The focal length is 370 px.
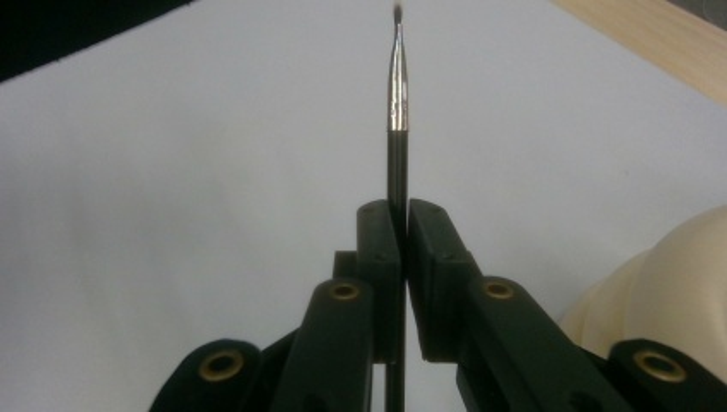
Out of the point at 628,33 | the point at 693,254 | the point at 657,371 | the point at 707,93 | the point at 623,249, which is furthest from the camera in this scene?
the point at 628,33

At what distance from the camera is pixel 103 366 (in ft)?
0.664

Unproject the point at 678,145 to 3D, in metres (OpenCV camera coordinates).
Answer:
(0.195, -0.038, 0.229)

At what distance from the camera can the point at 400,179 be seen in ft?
0.295

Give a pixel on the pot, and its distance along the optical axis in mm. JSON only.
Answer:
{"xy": [669, 275], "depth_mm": 106}

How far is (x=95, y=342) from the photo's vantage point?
0.209 meters

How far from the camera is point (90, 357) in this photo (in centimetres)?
20.5

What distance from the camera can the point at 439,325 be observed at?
0.075 m

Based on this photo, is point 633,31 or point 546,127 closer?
point 546,127

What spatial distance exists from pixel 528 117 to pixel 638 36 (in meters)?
0.147

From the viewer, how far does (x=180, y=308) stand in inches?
8.41

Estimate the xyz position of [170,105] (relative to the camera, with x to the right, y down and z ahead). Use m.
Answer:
(-0.152, -0.079, 0.293)

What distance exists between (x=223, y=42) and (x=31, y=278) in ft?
0.742

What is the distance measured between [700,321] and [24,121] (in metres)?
0.427

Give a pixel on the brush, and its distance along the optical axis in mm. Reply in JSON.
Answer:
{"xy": [396, 84], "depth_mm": 90}

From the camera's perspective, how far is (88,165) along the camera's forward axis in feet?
0.890

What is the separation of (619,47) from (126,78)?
392mm

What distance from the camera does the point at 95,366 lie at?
203mm

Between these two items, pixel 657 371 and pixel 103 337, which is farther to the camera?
pixel 103 337
